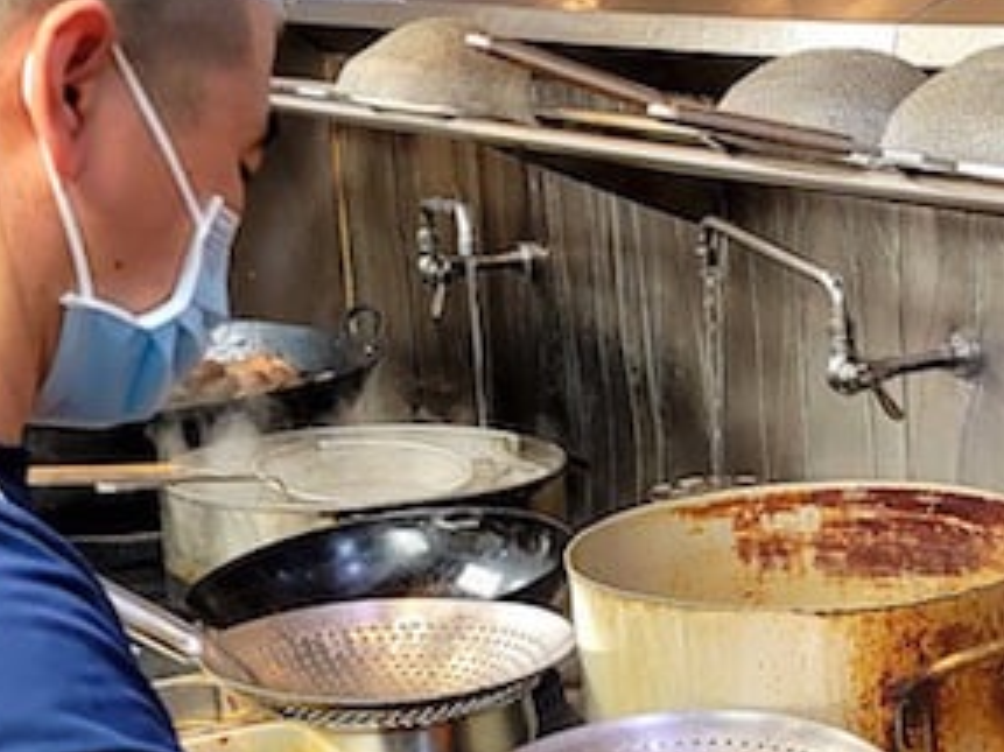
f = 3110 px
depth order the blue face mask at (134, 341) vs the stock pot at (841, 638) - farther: stock pot
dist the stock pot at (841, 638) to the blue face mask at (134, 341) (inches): 29.1
